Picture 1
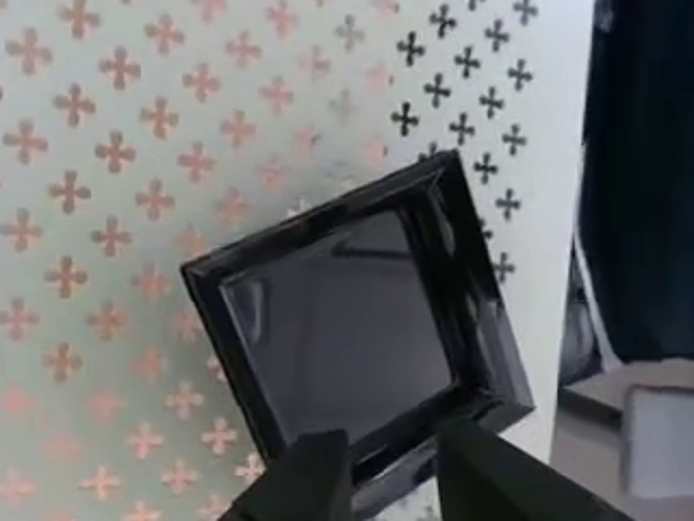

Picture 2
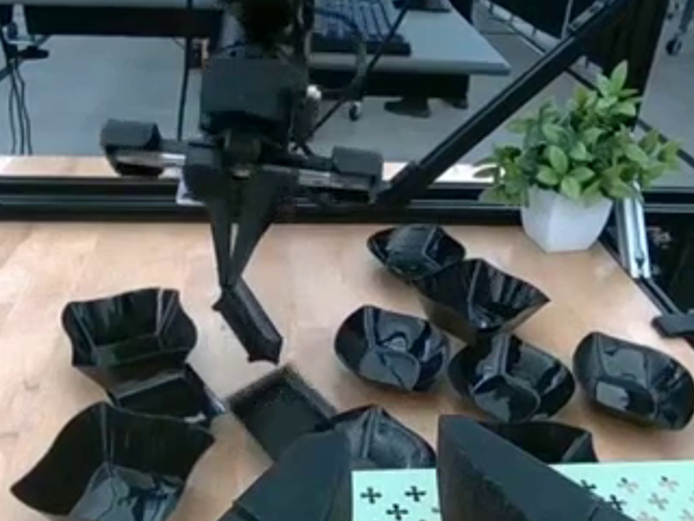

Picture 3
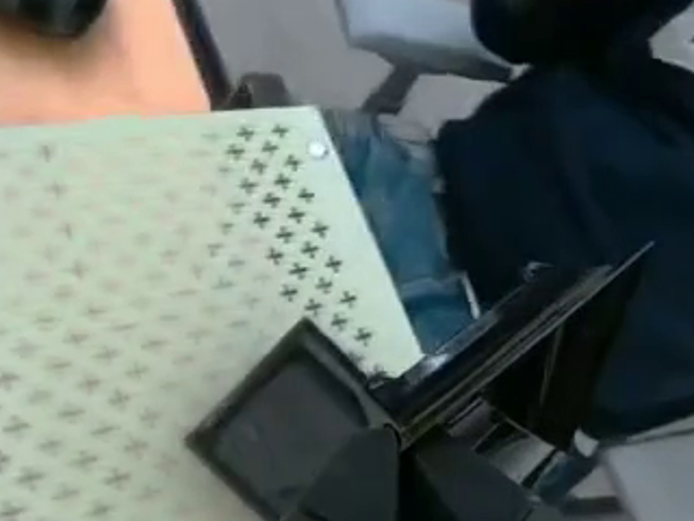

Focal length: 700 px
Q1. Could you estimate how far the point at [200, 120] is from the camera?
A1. Approx. 0.286 meters.

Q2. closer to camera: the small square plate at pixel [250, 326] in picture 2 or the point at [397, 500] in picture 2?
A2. The point at [397, 500] in picture 2.

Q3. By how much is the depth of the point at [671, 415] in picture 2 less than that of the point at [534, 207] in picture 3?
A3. 0.138 meters.

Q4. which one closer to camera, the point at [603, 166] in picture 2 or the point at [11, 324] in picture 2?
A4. The point at [11, 324] in picture 2.

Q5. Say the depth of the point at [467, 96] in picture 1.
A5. Approx. 0.175 meters.

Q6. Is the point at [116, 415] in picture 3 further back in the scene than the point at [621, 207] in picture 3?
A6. No.

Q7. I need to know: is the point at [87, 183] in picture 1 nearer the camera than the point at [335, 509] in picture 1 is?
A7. No.

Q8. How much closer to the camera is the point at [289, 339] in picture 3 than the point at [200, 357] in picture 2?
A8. 0.294 meters.

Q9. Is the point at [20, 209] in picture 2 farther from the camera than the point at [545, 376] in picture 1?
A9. Yes.

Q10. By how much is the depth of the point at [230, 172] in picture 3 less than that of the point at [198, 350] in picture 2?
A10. 0.256 meters.

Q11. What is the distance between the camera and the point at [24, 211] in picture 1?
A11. Approx. 0.127 meters.

